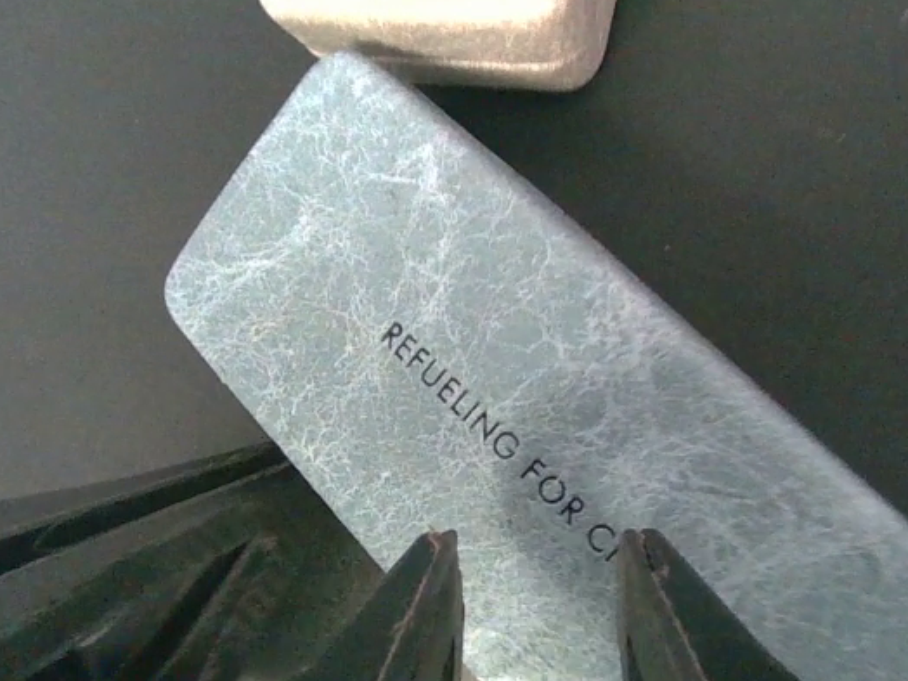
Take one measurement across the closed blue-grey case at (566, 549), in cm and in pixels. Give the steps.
Physical span ≈ 6.4 cm
Edge pixels: (466, 663), (732, 364)
Span in the image = √((732 − 466)² + (663 − 364)²) = 400 px
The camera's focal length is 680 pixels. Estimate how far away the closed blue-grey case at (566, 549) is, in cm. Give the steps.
Distance = focal length × physical span / span in the image = 680 × 6.4 / 400 = 10.9 cm
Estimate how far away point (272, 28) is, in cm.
17.0
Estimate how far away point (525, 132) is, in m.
0.15
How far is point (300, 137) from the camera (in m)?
0.12
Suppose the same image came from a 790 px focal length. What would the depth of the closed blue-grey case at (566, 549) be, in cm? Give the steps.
Distance = focal length × physical span / span in the image = 790 × 6.4 / 400 = 12.6 cm
